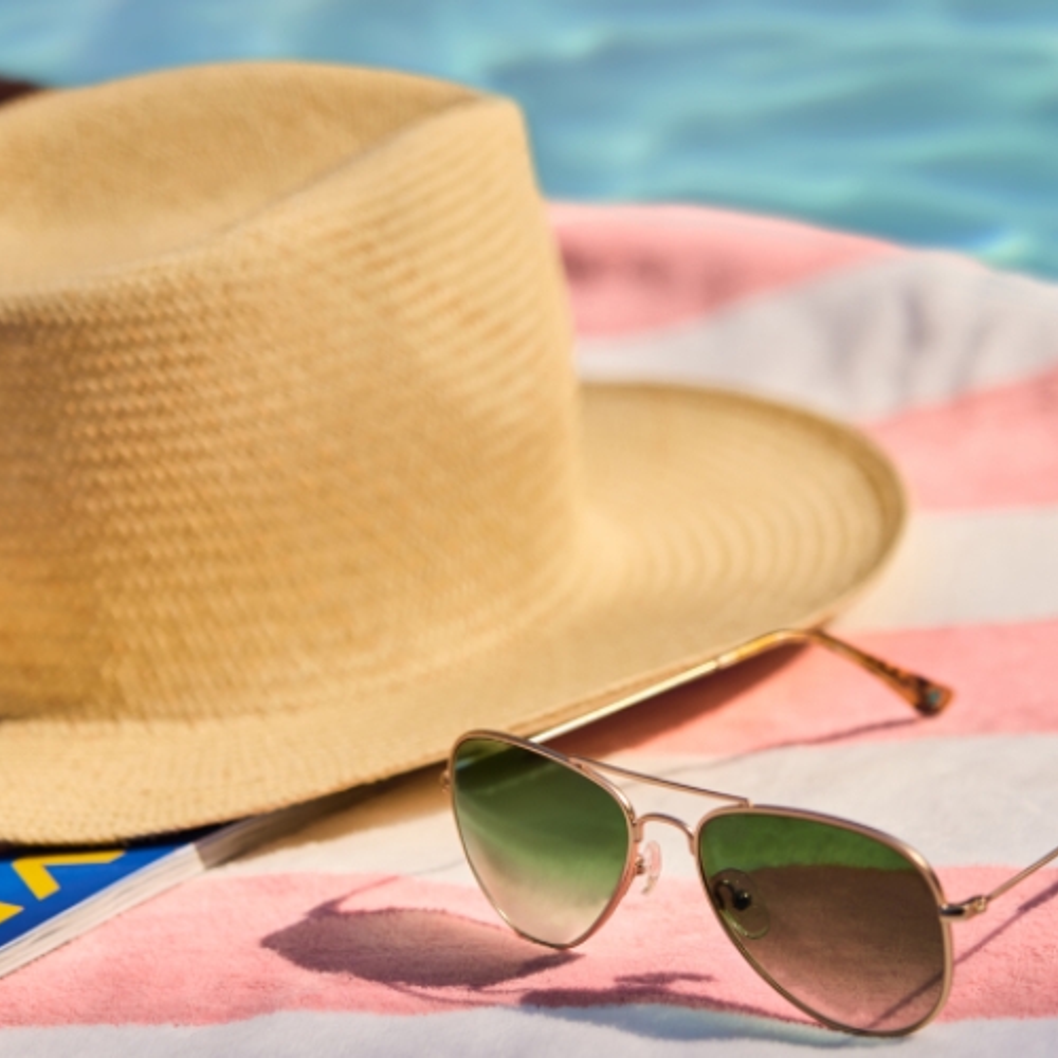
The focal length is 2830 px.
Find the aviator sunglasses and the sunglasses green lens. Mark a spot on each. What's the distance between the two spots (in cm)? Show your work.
Aviator sunglasses: pixel (748, 860), depth ≈ 57.7 cm
Sunglasses green lens: pixel (828, 917), depth ≈ 56.8 cm
Offset across the image ≈ 1.9 cm
Depth offset = 57.7 − 56.8 = 0.9 cm
Straight-line distance = √(offset across the image² + depth offset²) = √(1.9² + 0.9²) = 2.1 cm
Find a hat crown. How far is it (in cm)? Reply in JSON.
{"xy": [178, 400], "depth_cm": 66.5}
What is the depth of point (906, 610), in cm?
79.0
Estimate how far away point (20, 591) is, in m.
0.678
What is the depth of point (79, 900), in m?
0.632
